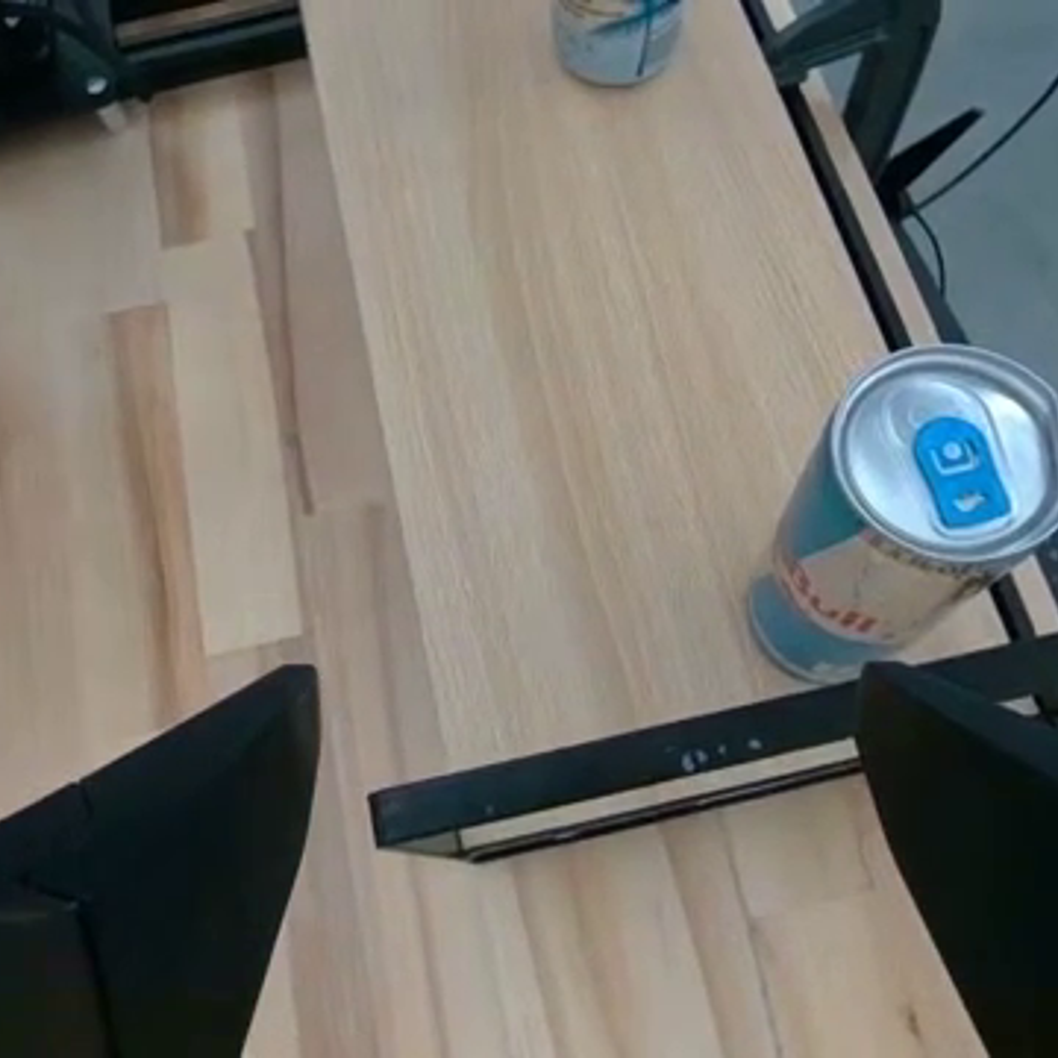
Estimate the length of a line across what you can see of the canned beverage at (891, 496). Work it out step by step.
True size ~ 5.0 cm
Edges: (834, 417), (965, 598)
Size in pixels = sqrt((965 - 834)**2 + (598 - 417)**2) = 223 px
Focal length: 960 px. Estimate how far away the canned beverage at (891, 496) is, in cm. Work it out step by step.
Depth = focal length * true size / size in pixels = 960 * 5.0 / 223 = 21.5 cm
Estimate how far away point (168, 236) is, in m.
0.464
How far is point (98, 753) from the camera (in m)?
0.378
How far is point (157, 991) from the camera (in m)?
0.069
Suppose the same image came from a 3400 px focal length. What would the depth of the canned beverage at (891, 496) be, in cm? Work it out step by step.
Depth = focal length * true size / size in pixels = 3400 * 5.0 / 223 = 76.2 cm
